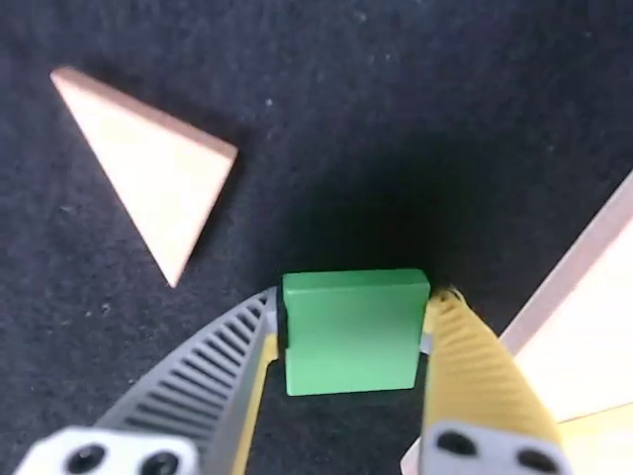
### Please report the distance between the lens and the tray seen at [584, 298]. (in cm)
From the lens, the tray seen at [584, 298] is about 10.7 cm away.

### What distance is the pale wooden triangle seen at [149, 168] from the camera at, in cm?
Looking through the camera, the pale wooden triangle seen at [149, 168] is about 8.7 cm away.

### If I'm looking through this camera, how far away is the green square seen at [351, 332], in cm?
The range from the camera to the green square seen at [351, 332] is 11.3 cm.

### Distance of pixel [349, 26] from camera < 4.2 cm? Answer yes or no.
no

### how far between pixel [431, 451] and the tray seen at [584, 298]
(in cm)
distance from pixel [431, 451] to the tray seen at [584, 298] is roughly 6.1 cm

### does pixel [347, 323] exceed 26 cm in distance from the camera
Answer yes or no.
no

